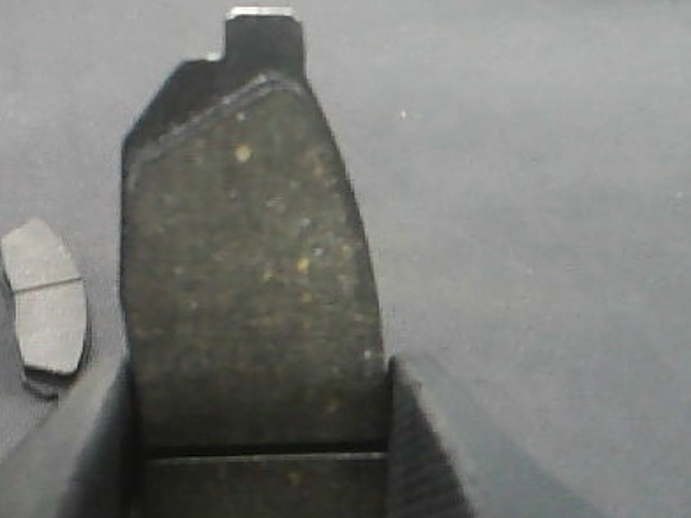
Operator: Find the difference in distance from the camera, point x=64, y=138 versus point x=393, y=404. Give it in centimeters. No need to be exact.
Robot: 40 cm
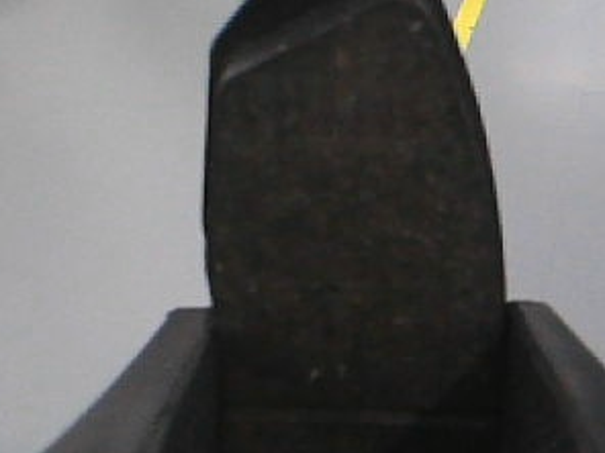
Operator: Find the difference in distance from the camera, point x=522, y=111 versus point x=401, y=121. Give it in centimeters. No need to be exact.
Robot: 206 cm
